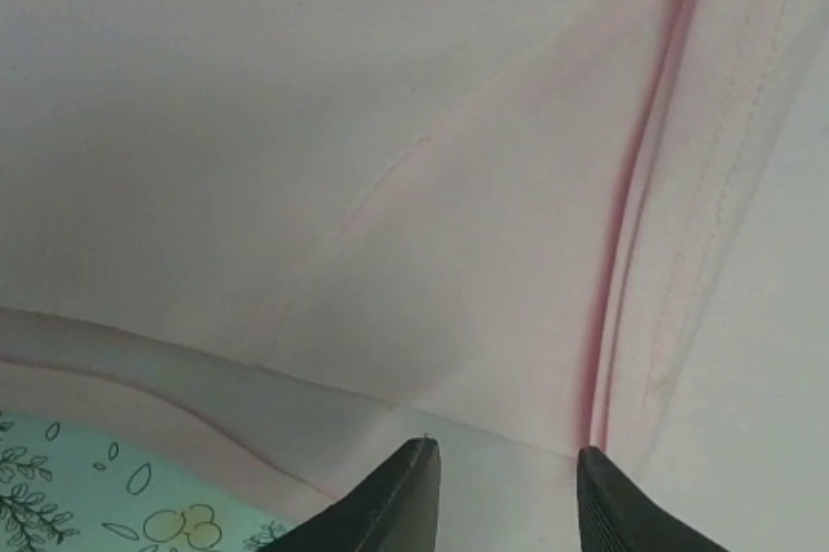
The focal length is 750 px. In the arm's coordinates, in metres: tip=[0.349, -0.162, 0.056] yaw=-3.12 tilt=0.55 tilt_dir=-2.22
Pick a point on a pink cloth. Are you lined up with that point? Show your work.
Pink cloth: pixel (742, 197)
Spot straight below the gripper: (445, 373)
Gap right in the picture: about 0.076 m
Gap up in the picture: about 0.037 m
Picture right, in the arm's axes = (cos(yaw), sin(yaw)) = (cos(-3.12), sin(-3.12)) = (-1.000, -0.022)
Picture up, in the arm's axes = (-sin(yaw), cos(yaw)) = (0.022, -1.000)
Move = gap right * picture right + gap up * picture up = 0.076 * (-1.000, -0.022) + 0.037 * (0.022, -1.000) = (-0.075, -0.039) m
Goal = tip + move = (0.349, -0.162) + (-0.075, -0.039) = (0.274, -0.201) m
Distance to move = sqrt((-0.075)^2 + (-0.039)^2) = 0.085 m
Lined up (within 0.02 m)? 0.085 >= 0.02, so no
